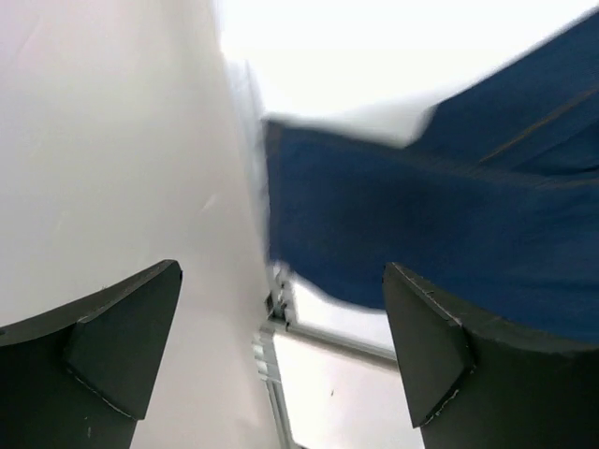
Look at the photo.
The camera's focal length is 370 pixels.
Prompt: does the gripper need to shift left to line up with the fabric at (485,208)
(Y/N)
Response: N.

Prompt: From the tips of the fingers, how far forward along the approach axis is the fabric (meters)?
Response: 0.088 metres along the approach axis.

